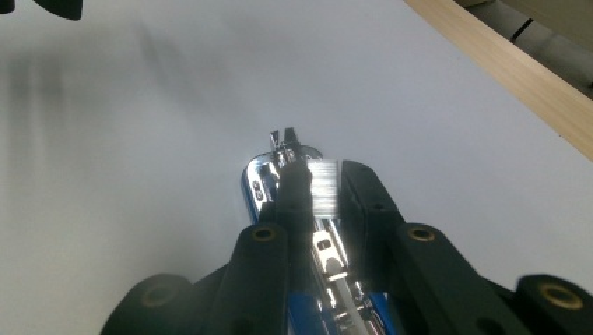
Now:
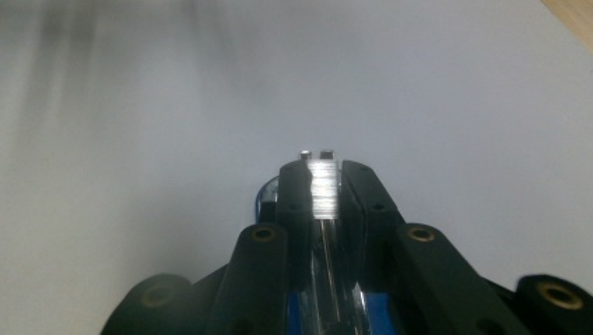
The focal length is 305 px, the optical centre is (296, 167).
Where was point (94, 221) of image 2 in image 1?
[108, 227]
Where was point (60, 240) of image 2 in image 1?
[83, 247]
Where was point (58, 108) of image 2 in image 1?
[48, 149]
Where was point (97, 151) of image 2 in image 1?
[95, 176]
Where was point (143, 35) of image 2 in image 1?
[109, 81]
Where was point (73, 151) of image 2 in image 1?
[73, 180]
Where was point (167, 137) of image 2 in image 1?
[153, 155]
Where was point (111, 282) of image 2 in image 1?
[136, 267]
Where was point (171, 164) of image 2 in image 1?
[162, 173]
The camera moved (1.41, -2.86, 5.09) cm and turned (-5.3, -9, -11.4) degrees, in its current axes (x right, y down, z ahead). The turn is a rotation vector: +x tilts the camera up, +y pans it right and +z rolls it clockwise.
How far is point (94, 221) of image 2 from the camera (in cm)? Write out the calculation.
Match in image 1: (108, 227)
Lens distortion: small
Without the rotation = (108, 227) rotated by (5.3, 9, 11.4) degrees = (165, 164)
Disparity in x = 165 - 94 = 71 px
Pixels from centre = 165 - 296 = -131 px
Depth = (focal length * move right - pixels from centre * move ahead) / disparity = (305 * 1.41 - (-131) * 5.09) / 71 = (430.05 - (-666.79)) / 71 = 1096.84 / 71 = 15.4 cm
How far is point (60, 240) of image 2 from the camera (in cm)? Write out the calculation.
Match in image 1: (83, 247)
Lens distortion: small
Without the rotation = (83, 247) rotated by (5.3, 9, 11.4) degrees = (142, 177)
Disparity in x = 142 - 60 = 82 px
Pixels from centre = 142 - 296 = -154 px
Depth = (focal length * move right - pixels from centre * move ahead) / disparity = (305 * 1.41 - (-154) * 5.09) / 82 = (430.05 - (-783.86)) / 82 = 1213.91 / 82 = 14.8 cm
